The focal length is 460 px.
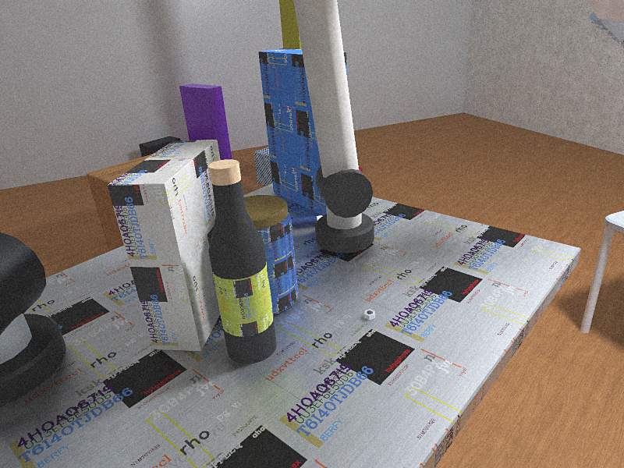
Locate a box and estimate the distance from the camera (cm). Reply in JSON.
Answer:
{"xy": [171, 241], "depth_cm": 49.2}

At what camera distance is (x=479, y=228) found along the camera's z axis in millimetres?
801

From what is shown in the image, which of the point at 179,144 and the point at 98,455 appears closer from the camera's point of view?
the point at 98,455

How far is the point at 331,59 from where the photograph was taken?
636 mm

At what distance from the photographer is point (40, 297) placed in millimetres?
692

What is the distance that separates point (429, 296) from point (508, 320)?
0.104 meters

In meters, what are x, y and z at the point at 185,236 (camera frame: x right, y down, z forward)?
(-0.141, 0.003, 0.511)

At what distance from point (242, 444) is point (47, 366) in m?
0.258

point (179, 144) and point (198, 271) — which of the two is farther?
point (179, 144)

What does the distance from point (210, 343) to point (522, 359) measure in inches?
54.12

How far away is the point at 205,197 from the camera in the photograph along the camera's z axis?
570 millimetres

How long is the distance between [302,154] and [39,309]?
505 millimetres

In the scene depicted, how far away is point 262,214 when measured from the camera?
1.840ft

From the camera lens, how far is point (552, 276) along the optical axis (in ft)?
2.148

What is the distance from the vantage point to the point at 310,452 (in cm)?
42.3

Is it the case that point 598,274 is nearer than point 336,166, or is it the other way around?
point 336,166

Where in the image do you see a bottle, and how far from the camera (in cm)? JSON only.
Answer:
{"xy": [239, 270], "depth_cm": 47.8}

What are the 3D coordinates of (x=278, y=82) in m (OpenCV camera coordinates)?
(-0.064, -0.287, 0.872)

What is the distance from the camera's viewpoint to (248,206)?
58.6cm
